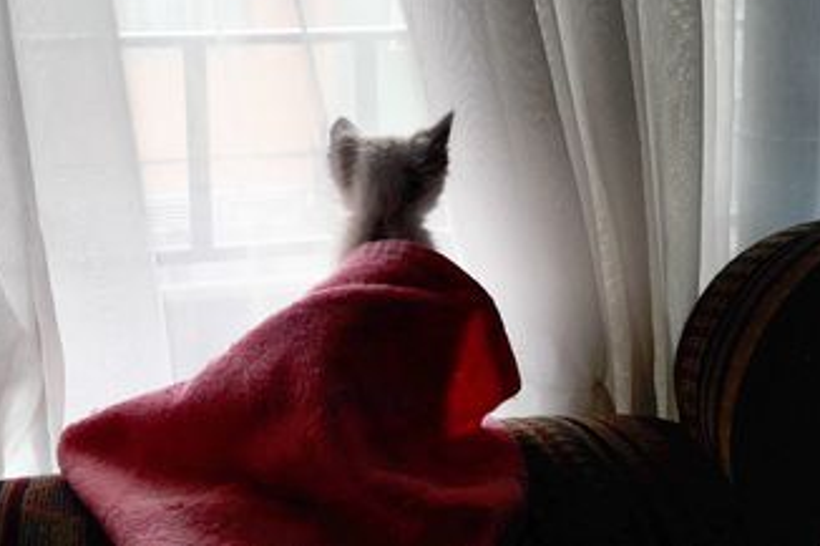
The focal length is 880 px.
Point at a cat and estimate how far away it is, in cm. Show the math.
Pixel: (388, 182)
Opposite edges: (340, 252), (451, 111)
Apparent span = sqrt((451 - 340)^2 + (252 - 111)^2) = 179 px
True span: about 13.1 cm
Depth = focal length * true span / apparent span = 880 * 13.1 / 179 = 64.4 cm
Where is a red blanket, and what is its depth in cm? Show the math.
Pixel: (325, 423)
Opposite edges: (79, 494), (511, 368)
Apparent span = sqrt((511 - 79)^2 + (494 - 368)^2) = 450 px
True span: about 26.8 cm
Depth = focal length * true span / apparent span = 880 * 26.8 / 450 = 52.4 cm
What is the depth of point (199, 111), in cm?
64.7
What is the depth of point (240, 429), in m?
0.524
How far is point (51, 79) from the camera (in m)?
0.597
